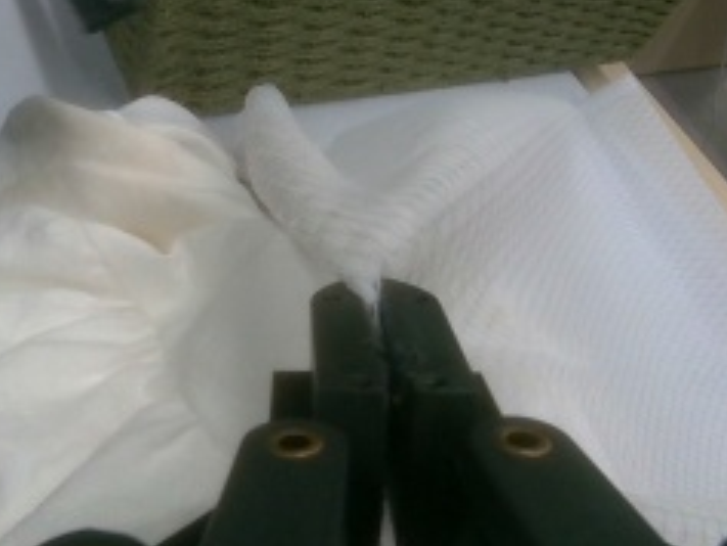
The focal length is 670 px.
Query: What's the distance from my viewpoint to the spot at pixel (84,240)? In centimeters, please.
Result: 21.1 cm
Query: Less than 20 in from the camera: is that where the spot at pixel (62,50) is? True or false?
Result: True
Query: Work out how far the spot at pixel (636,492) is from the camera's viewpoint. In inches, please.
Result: 12.0 in
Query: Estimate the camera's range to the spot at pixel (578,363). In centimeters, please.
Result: 33.3 cm
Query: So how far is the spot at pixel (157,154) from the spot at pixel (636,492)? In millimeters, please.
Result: 249 mm
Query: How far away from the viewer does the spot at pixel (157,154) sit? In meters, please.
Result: 0.209 m
